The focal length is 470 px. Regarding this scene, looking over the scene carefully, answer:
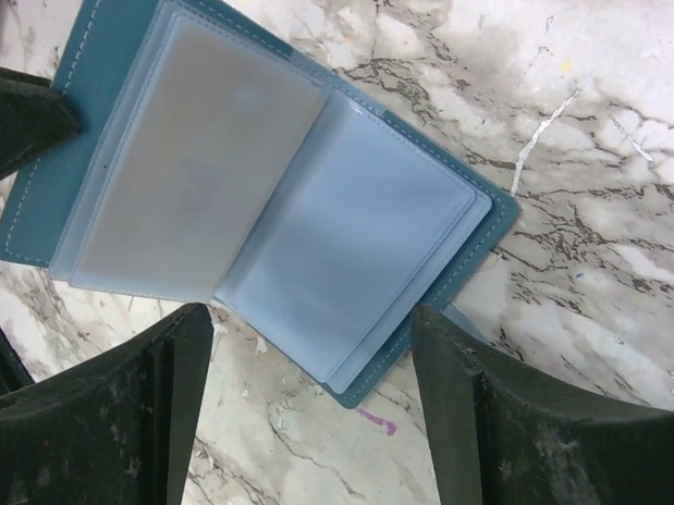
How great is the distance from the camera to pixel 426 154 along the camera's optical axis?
0.552ft

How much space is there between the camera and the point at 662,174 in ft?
0.451

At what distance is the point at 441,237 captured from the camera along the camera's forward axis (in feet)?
0.548

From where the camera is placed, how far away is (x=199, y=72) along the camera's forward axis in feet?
0.441

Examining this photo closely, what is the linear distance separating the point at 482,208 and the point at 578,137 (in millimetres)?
36

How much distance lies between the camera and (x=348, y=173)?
0.588 ft

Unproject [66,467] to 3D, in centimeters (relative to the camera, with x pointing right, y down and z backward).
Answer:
(-3.9, 3.1, -6.7)

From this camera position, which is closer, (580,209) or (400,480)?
(580,209)

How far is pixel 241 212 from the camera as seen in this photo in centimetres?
17.9

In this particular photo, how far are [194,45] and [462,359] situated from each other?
0.107 m

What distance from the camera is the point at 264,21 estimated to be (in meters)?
0.209

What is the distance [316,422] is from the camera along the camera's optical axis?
0.685 ft

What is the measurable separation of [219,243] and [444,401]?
0.109 m

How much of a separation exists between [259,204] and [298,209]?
0.053 feet

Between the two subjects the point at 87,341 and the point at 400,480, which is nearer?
the point at 400,480

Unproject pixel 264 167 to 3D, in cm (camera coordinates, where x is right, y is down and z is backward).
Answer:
(-2.7, -3.1, -17.1)

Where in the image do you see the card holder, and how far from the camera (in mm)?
(296, 207), 189 mm

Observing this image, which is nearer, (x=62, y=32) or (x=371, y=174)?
(x=371, y=174)
